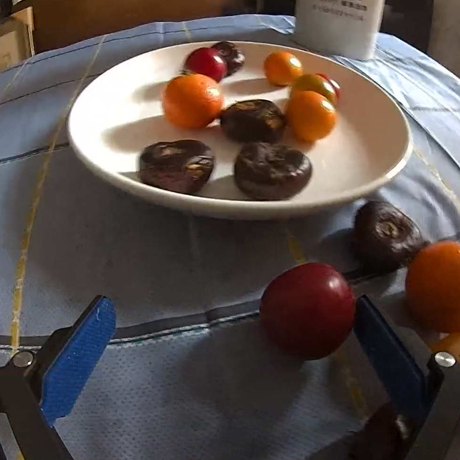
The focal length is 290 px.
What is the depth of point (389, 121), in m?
0.20
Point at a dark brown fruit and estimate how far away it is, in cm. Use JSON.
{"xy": [180, 165], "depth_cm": 14.2}
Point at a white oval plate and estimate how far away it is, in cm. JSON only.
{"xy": [115, 118], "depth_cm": 21.0}
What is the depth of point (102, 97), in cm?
21.0
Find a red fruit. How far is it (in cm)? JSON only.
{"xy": [307, 310], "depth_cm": 9.6}
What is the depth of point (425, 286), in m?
0.10
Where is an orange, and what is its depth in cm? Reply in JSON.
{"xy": [191, 101], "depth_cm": 18.4}
